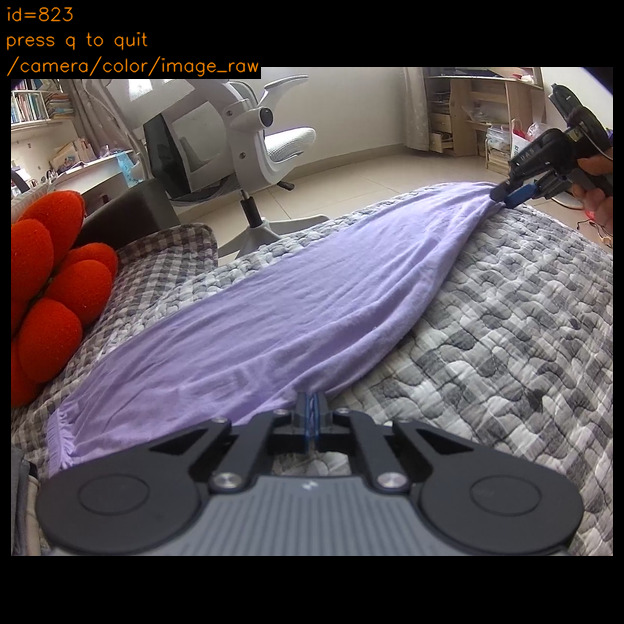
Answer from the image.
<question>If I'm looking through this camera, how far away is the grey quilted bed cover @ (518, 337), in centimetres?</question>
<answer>16.2</answer>
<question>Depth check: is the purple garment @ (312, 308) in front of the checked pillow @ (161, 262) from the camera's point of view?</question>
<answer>Yes.</answer>
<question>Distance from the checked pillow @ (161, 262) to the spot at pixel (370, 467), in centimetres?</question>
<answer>54.4</answer>
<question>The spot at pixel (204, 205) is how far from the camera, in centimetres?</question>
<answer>181.8</answer>
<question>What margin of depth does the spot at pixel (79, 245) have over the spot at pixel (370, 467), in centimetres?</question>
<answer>39.3</answer>
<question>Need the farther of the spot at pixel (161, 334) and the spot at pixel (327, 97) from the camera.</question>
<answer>spot at pixel (327, 97)</answer>
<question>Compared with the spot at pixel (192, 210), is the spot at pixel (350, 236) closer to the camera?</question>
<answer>Yes.</answer>
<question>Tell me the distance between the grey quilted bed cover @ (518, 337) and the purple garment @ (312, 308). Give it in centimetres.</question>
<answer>16.4</answer>
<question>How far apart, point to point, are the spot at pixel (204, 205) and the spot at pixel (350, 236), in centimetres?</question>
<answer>191.9</answer>
